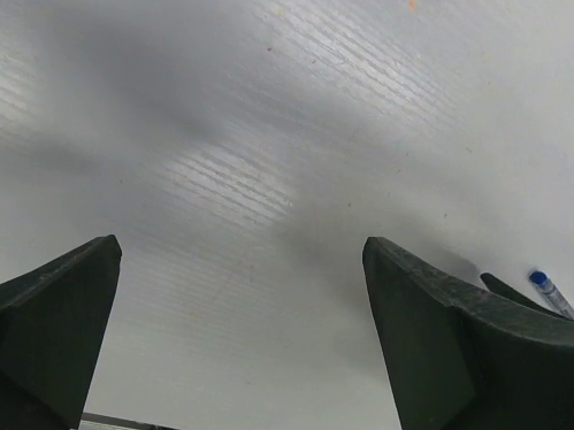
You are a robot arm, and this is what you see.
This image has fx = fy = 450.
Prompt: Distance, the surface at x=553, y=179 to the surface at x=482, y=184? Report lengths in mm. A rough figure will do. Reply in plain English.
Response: Approximately 47 mm.

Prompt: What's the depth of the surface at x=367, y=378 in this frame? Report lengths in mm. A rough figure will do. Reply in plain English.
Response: About 285 mm.

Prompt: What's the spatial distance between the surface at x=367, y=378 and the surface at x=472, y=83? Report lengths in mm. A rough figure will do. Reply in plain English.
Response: Roughly 182 mm in a straight line.

